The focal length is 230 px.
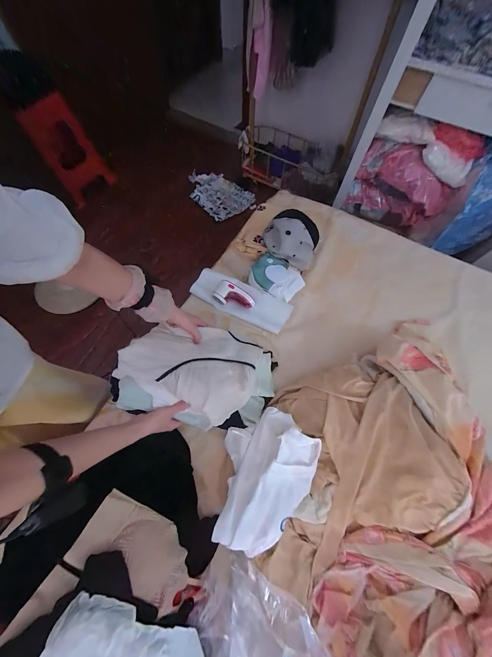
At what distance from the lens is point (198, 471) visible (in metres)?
0.59

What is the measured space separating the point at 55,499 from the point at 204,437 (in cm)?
32.5

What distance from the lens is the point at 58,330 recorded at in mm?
1226

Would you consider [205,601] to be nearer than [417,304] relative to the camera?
Yes

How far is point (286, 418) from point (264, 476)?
0.14 meters

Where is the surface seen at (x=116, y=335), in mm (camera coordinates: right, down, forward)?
(-715, 40, 1292)

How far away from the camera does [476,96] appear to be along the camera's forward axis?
0.92 metres

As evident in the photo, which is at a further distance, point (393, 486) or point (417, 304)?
point (417, 304)

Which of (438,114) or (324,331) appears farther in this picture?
(438,114)

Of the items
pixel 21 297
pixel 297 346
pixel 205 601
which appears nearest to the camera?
pixel 205 601

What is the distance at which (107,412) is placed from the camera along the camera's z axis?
2.132 ft

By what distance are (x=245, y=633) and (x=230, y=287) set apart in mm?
769

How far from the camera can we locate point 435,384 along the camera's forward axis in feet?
1.67

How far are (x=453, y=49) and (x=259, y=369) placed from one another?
1.33 metres

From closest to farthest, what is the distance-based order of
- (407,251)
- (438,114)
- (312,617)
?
(312,617) < (407,251) < (438,114)

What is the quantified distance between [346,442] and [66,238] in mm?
643

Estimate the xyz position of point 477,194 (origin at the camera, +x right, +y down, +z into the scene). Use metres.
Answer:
(1.096, -0.631, 1.104)

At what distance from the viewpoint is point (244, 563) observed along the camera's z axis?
1.600 feet

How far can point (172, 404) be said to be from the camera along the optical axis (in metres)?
0.56

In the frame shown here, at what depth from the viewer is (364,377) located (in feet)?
1.91

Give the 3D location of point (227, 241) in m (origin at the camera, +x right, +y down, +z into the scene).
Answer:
(-0.124, -0.586, 1.569)

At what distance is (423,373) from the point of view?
534 millimetres

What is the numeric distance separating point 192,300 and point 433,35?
1253mm
